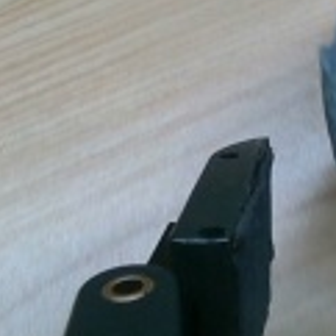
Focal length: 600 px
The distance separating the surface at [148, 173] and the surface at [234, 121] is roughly 26 mm.
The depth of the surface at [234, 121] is 161 mm.
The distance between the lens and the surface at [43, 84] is 171 mm.
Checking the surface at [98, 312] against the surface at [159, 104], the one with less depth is the surface at [98, 312].
